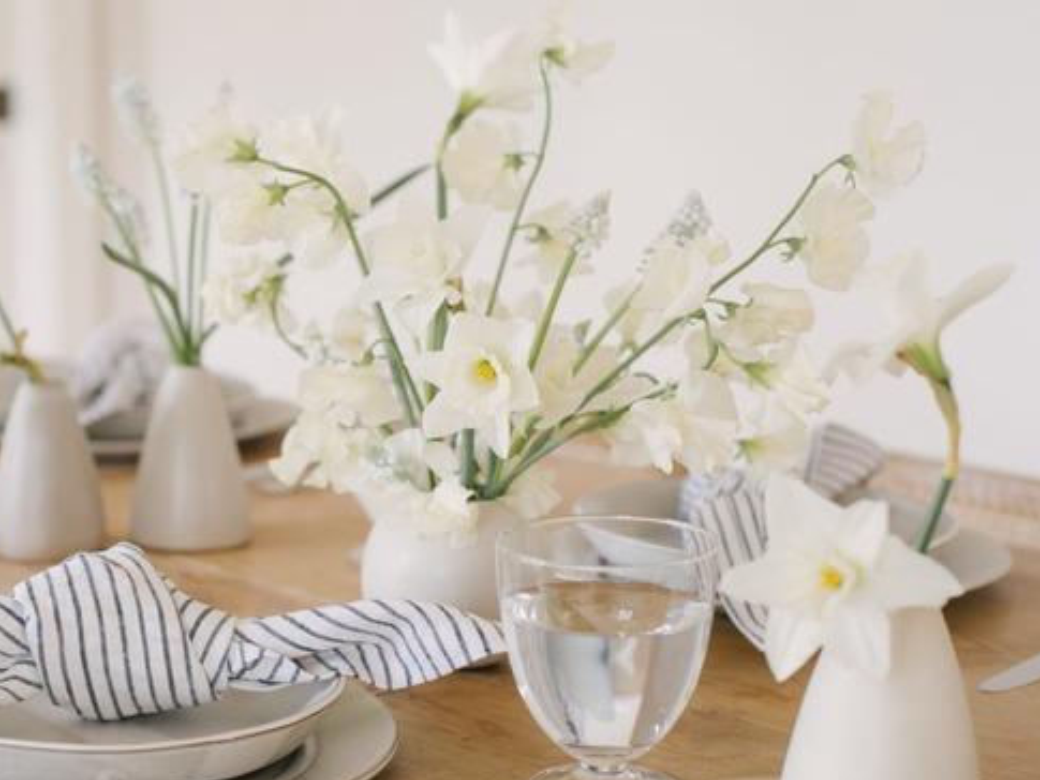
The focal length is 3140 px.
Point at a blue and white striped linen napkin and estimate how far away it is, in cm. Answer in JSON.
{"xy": [65, 652], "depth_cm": 141.3}
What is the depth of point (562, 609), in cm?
135.9
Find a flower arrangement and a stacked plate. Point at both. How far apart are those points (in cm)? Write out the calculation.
Flower arrangement: pixel (496, 318), depth ≈ 150.4 cm
Stacked plate: pixel (101, 761), depth ≈ 133.4 cm
Offset across the image ≈ 26.7 cm
Depth offset = 150.4 − 133.4 = 17.0 cm
Total distance = √(offset across the image² + depth offset²) = √(26.7² + 17.0²) = 31.7 cm
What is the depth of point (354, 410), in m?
1.57
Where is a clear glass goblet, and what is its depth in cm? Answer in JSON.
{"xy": [605, 652], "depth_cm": 133.1}
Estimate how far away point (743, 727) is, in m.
1.49
